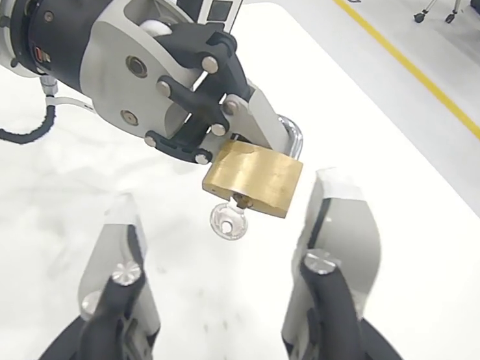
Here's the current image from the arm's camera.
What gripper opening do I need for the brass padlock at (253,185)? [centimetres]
My estimate is 4.7cm.

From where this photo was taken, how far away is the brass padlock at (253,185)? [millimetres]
The depth is 165mm.

